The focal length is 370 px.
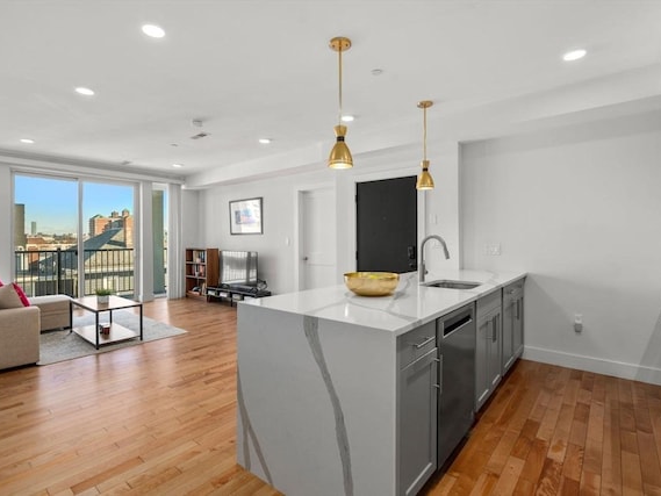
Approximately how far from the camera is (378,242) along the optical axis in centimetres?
448

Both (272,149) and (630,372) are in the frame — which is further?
(272,149)

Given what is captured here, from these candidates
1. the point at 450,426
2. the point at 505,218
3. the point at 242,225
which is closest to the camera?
the point at 450,426

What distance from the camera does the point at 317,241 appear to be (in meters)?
5.97

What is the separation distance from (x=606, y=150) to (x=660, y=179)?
0.45 m

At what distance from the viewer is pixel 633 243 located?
307 cm

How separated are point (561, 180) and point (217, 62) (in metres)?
3.12

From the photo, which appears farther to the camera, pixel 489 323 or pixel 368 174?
pixel 368 174

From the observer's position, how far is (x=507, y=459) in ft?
6.63

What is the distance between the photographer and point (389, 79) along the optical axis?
115 inches

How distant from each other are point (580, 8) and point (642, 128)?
158 cm

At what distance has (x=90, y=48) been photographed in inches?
96.9

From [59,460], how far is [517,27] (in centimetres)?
365

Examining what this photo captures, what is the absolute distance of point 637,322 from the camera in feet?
10.1

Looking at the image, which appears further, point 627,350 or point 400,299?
point 627,350

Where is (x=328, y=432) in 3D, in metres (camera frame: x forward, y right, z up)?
(1.60, -0.01, -0.80)

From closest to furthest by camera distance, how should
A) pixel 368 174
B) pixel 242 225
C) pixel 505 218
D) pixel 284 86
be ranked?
pixel 284 86, pixel 505 218, pixel 368 174, pixel 242 225

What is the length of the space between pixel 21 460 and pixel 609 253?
4441mm

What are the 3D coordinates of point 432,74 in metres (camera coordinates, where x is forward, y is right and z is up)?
(2.86, 0.80, 1.35)

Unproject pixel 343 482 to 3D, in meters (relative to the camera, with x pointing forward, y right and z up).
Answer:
(1.56, 0.05, -1.00)

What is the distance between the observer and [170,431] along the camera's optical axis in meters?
2.34

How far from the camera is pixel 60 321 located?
186 inches

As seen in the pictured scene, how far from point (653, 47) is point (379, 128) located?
2338 mm
